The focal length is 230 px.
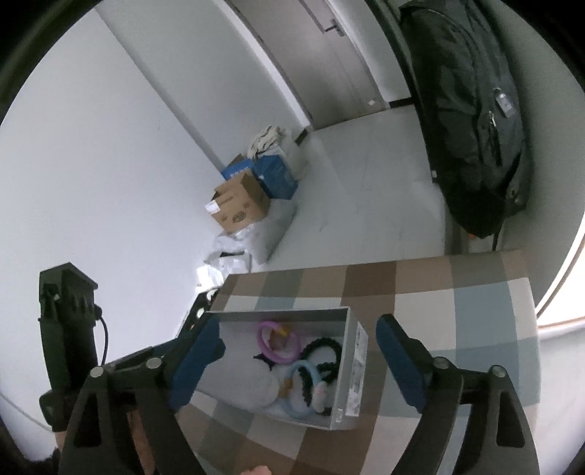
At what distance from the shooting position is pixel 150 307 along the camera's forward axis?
87.1 cm

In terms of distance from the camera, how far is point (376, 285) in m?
0.241

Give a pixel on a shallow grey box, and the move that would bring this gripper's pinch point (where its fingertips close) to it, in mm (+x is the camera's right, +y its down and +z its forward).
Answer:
(353, 369), offset (41, 53, 27)

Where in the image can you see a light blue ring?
[292, 406]

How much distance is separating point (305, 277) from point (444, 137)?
0.985ft

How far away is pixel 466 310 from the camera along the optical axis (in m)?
0.164

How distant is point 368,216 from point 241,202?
1.996ft

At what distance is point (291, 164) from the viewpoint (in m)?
1.433

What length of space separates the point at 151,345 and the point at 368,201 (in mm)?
1255

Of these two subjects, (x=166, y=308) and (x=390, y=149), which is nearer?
(x=166, y=308)

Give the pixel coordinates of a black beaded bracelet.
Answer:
(322, 343)

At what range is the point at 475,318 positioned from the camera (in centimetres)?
15.4

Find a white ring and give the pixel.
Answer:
(258, 385)

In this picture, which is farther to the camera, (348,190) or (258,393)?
(348,190)

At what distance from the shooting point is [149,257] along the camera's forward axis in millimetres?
892

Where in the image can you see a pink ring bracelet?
(263, 347)

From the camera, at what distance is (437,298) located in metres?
0.190

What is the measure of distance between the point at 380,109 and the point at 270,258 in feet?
6.212

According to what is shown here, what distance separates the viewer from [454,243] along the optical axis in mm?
627

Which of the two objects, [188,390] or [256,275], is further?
[256,275]

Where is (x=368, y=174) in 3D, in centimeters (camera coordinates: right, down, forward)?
(39.1, -45.0, 117.9)

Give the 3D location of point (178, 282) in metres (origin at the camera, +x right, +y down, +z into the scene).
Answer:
(-0.602, 0.141, 1.008)
